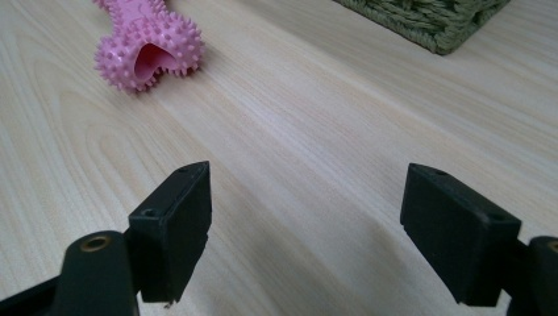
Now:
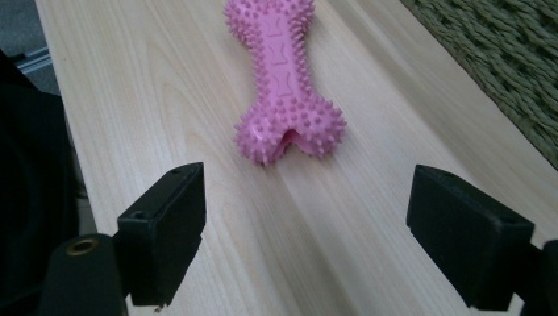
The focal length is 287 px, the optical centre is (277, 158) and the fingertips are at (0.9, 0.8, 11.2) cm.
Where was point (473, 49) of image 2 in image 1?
out of view
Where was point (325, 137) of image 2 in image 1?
[185, 47]
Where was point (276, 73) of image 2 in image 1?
[128, 6]
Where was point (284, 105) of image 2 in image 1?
[137, 25]
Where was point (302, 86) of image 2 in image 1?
[153, 10]
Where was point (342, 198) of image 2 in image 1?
[217, 101]
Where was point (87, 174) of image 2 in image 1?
out of view
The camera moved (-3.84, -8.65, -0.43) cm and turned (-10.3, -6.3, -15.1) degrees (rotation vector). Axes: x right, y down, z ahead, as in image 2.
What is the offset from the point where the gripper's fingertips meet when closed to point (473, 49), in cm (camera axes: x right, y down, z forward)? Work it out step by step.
Match in image 1: out of view, so can't triangulate
Depth by eye ≈ 16.6 cm
Right of the camera = (x − centre x) × depth / focal length = (473 − 277) × 16.6 / 287 = 11.3 cm
Down from the camera = (y − centre y) × depth / focal length = (49 − 158) × 16.6 / 287 = -6.3 cm
Offset = (right, down, depth) − fingertips = (11.3, -6.3, 16.6) − (0.9, 0.8, 11.2) = (10.4, -7.1, 5.4) cm
Would closing now pinch that exact spot? no
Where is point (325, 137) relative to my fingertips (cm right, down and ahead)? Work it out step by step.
Match in image 1: (185, 47)
Lens distortion: small
With the camera's turn undone = (185, 47) rotated by (10.3, 6.3, 15.1) degrees = (252, -32)
Shift in y = -32 − 137 = -169 px
Pixels from centre = -32 − 158 = -190 px
Depth = (focal length × move down − pixels from centre × move ahead) / shift = (287 × (-8.65) − (-190) × (-0.43)) / (-169) = (-2482.55 − 81.7) / (-169) = -2564.25 / (-169) = 15.2 cm
Right of the camera = (x − centre x) × depth / focal length = (325 − 277) × 15.2 / 287 = 2.5 cm
Down from the camera = (y − centre y) × depth / focal length = (137 − 158) × 15.2 / 287 = -1.1 cm
Offset = (right, down, depth) − fingertips = (2.5, -1.1, 15.2) − (0.9, 0.8, 11.2) = (1.6, -1.9, 4.0) cm
Would closing now pinch that exact spot? no
